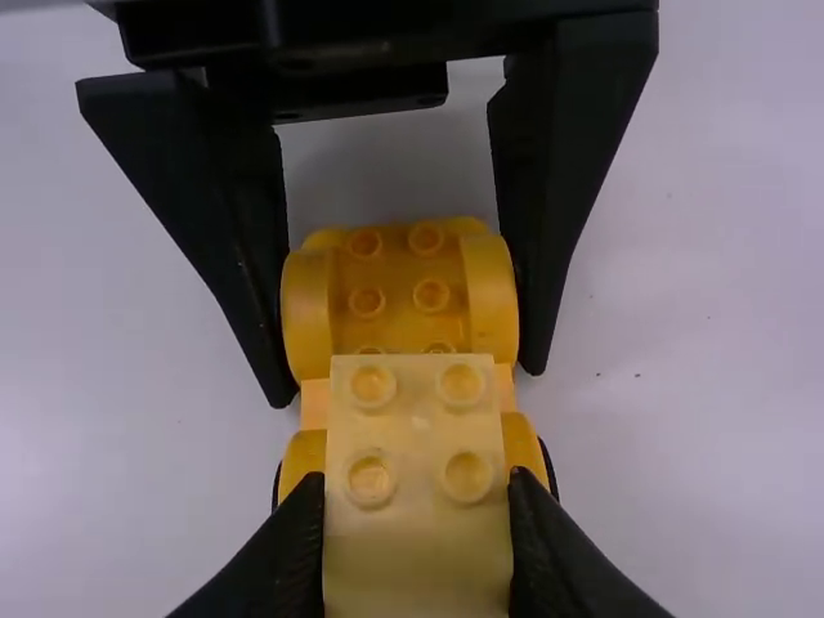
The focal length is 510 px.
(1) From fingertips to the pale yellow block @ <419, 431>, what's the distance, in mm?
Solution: My estimate: 13 mm.
